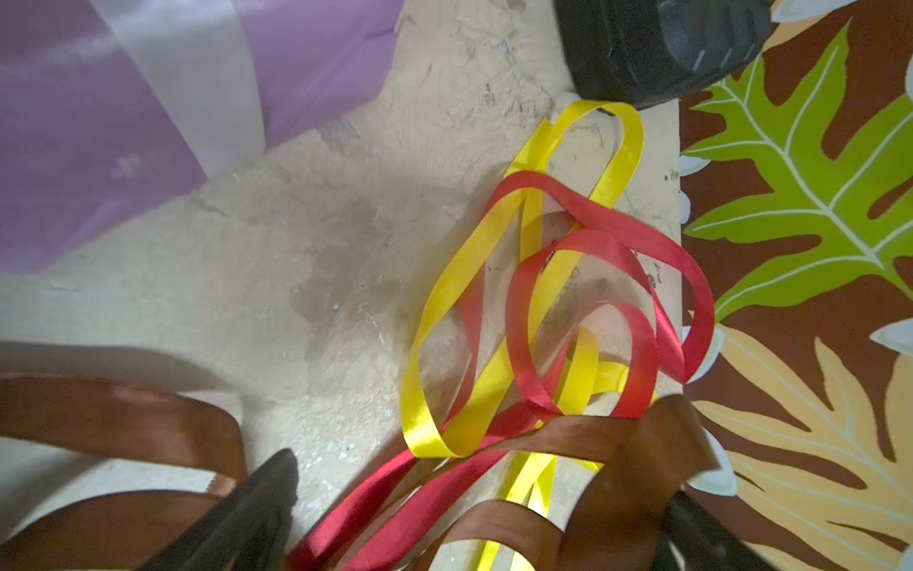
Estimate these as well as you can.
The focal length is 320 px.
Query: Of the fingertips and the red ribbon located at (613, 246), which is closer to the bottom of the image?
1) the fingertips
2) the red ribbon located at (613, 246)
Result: 1
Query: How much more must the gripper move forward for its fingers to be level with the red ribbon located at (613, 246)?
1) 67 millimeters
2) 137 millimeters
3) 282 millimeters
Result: 2
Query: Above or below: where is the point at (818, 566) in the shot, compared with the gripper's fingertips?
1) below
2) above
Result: 1
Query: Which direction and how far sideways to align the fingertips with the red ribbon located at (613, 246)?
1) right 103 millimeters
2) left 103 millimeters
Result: 1
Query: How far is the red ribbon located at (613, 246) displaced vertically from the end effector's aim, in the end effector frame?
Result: Up 15 millimeters.
